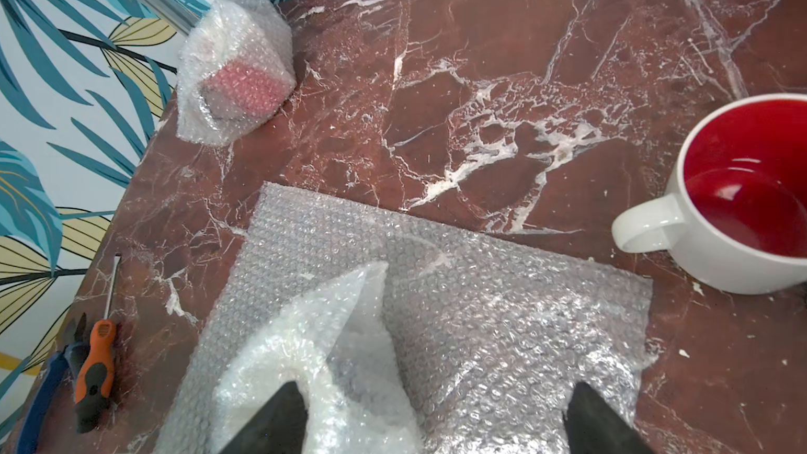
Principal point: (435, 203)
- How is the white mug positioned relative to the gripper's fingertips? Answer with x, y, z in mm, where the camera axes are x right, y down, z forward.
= (229, -52, 129)
